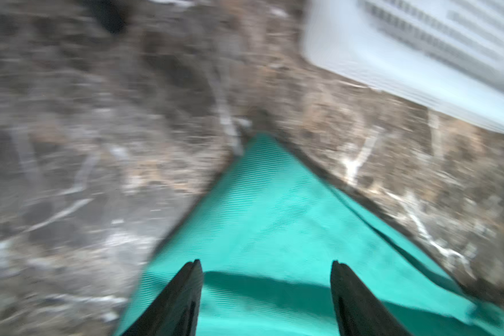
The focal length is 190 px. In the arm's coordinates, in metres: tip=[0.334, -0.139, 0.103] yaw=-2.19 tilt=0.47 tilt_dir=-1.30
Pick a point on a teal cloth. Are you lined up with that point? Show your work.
Teal cloth: at (268, 230)
Where the gripper would land: (245, 216)
Gap right in the image ≈ 0.020 m
Gap up in the image ≈ -0.015 m
Image right, in the arm's axes = (cos(yaw), sin(yaw)) = (cos(-2.19), sin(-2.19)) = (-0.580, -0.814)
Image up, in the arm's axes = (-sin(yaw), cos(yaw)) = (0.814, -0.580)
Move = gap right * image right + gap up * image up = 0.020 * (-0.580, -0.814) + (-0.015) * (0.814, -0.580) = (-0.024, -0.008) m
Target = tip + move = (0.334, -0.139) + (-0.024, -0.008) = (0.310, -0.147) m
Distance to move = sqrt((-0.024)^2 + (-0.008)^2) = 0.025 m
Lined up (within 0.02 m)? 0.025 >= 0.02, so no
